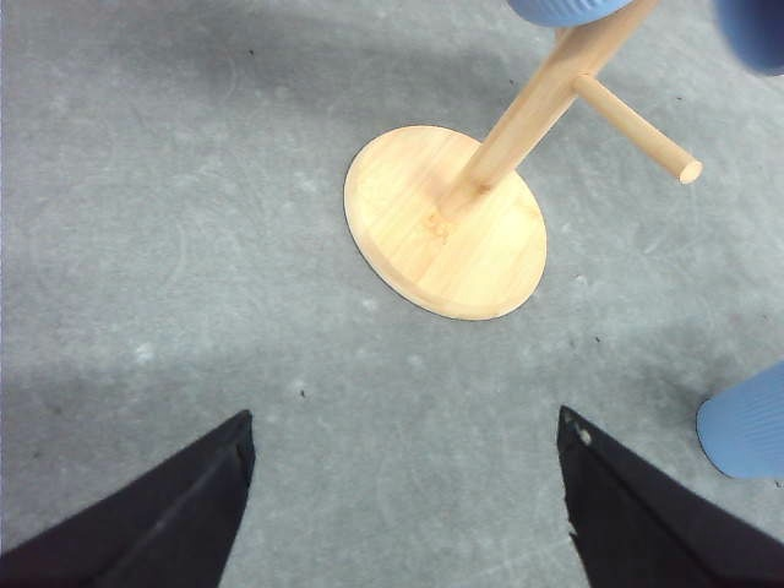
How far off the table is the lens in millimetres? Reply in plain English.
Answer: The camera is at 288 mm.
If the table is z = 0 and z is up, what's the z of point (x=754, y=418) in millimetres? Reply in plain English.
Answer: Its height is 49 mm.
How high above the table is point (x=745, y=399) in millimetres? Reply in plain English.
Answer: Its height is 45 mm.
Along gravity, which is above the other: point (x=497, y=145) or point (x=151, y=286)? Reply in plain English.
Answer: It's point (x=497, y=145).
